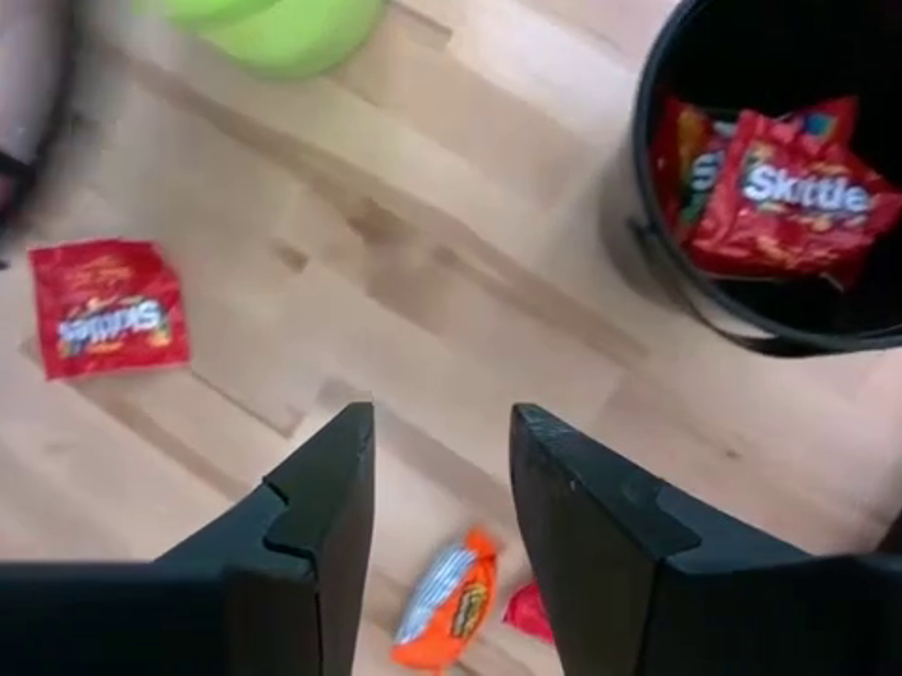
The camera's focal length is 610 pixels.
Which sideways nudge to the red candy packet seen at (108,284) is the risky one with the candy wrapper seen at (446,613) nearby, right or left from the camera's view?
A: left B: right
B

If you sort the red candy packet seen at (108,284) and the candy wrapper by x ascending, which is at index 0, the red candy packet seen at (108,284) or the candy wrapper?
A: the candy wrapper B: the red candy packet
B

